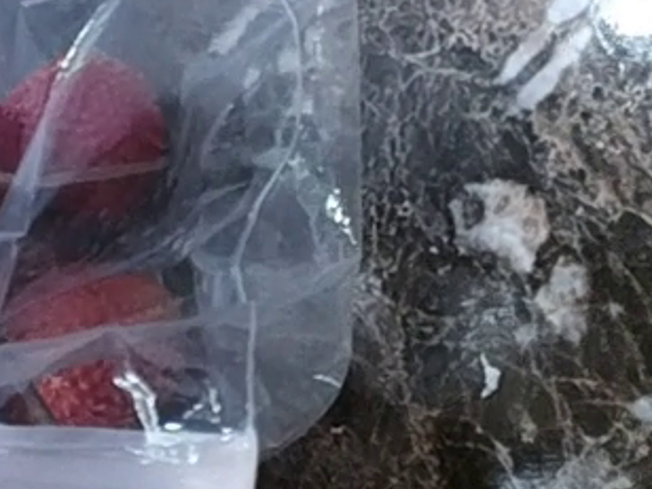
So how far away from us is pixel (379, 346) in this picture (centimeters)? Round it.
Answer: Roughly 12 centimeters.
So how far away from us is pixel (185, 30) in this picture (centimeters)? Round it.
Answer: Roughly 14 centimeters.
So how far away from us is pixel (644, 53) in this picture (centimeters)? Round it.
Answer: Roughly 9 centimeters.
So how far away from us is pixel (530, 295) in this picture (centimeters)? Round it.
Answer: Roughly 10 centimeters.
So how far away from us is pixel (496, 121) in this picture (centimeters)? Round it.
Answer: Roughly 11 centimeters.
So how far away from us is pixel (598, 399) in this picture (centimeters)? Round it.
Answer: Roughly 9 centimeters.
